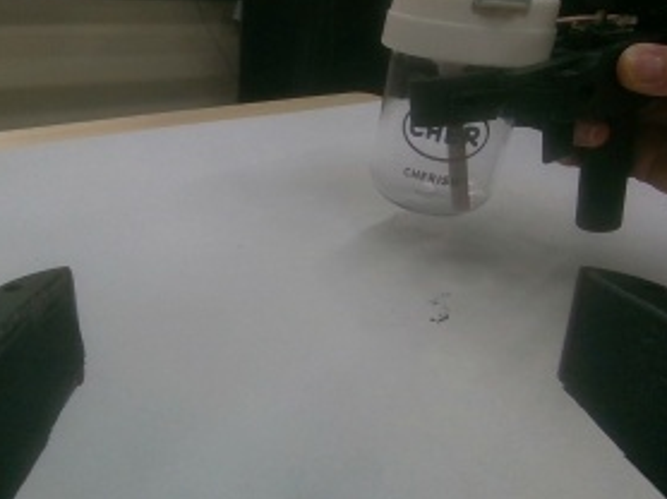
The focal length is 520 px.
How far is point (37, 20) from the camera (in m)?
1.371
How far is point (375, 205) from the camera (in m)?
0.372
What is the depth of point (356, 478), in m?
0.175
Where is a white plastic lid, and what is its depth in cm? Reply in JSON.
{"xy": [483, 25], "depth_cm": 23.5}
